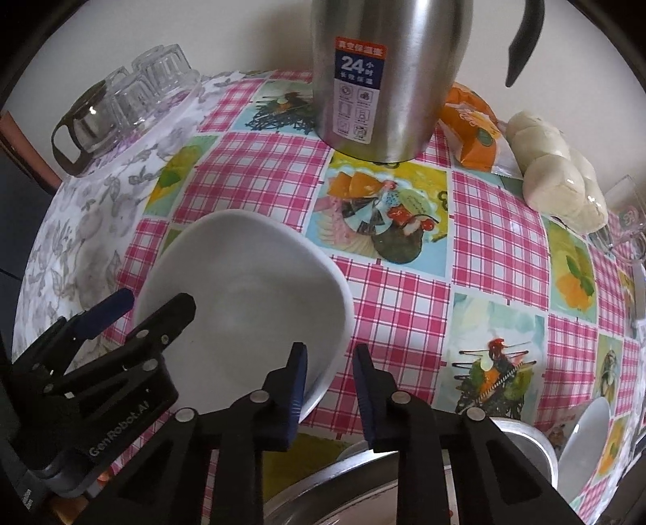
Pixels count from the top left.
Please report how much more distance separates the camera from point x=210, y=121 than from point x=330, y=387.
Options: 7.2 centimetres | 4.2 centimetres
7.2 centimetres
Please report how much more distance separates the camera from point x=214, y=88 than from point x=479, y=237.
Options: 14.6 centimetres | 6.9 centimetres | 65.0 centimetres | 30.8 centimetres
6.9 centimetres
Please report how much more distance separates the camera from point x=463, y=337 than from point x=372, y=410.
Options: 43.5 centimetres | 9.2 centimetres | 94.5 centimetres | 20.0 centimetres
9.2 centimetres
